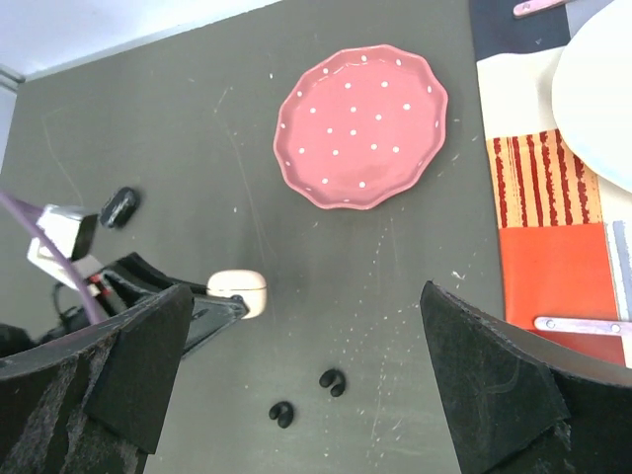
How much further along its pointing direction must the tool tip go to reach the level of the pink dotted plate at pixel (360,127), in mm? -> 297 mm.
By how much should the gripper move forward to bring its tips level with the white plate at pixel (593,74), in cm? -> The white plate at pixel (593,74): 25.1 cm.
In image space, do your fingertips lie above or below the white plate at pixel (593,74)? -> The fingertips appear below the white plate at pixel (593,74) in the picture.
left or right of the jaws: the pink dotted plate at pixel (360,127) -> Right for the pink dotted plate at pixel (360,127).
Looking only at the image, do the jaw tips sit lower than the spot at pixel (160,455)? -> No.
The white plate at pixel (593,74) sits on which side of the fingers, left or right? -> I'd say right.
